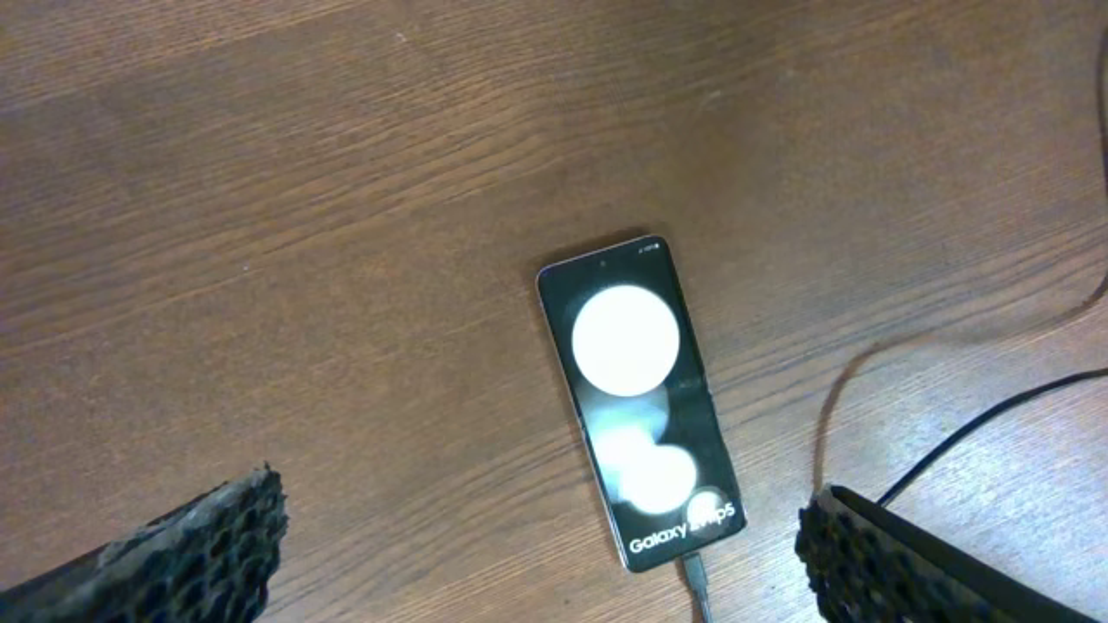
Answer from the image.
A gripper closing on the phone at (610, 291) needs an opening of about 0.069 meters.
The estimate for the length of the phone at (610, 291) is 0.164 meters.
